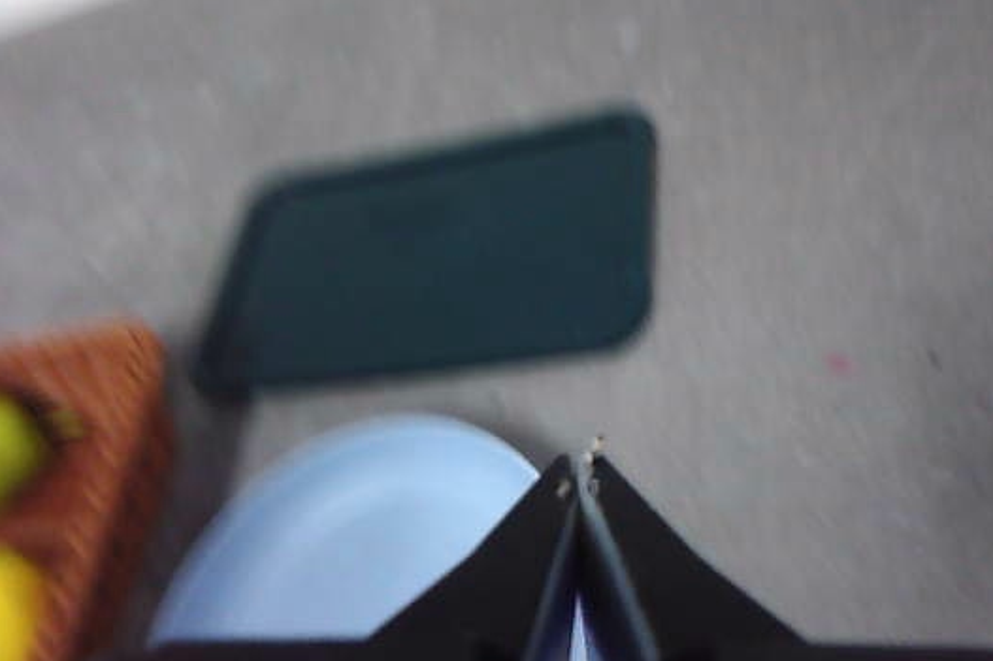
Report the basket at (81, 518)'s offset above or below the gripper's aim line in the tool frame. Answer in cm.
14.6 cm down
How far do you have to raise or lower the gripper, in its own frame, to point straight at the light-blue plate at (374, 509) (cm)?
16.1 cm down
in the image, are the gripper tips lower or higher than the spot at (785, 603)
higher
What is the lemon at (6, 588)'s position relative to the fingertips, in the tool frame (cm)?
26.6 cm to the left; 18.9 cm down; 21.8 cm forward
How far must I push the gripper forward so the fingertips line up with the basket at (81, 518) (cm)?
around 21.0 cm
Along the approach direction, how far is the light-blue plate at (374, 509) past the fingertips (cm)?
around 23.9 cm
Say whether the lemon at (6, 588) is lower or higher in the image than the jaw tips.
lower
